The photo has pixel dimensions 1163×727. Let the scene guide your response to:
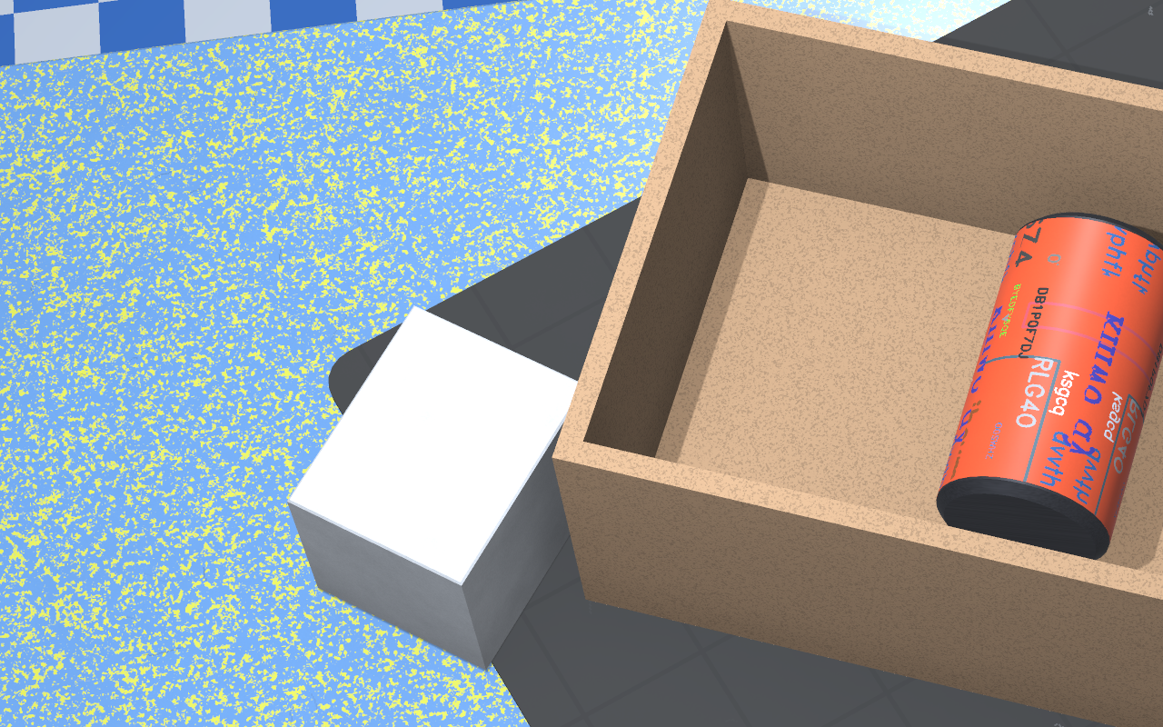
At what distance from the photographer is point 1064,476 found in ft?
5.428

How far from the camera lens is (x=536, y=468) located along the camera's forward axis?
166.8cm

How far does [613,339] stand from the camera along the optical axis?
1.638 metres

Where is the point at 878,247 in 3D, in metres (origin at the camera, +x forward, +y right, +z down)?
(1.779, 0.116, -0.045)

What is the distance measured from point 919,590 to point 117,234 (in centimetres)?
39.0

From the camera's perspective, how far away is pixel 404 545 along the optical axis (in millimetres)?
1656

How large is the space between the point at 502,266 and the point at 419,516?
6.65 inches

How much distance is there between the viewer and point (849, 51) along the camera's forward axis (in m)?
1.690

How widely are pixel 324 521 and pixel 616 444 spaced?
111mm

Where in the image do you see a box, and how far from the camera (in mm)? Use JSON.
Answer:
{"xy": [440, 488], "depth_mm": 1666}

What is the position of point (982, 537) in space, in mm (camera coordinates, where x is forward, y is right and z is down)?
(1587, 140, 61)

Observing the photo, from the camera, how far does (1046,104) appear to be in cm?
168.0

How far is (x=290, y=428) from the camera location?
5.820ft

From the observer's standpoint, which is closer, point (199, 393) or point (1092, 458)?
point (1092, 458)

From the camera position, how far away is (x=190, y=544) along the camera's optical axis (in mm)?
1754

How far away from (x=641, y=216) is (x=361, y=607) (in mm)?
193
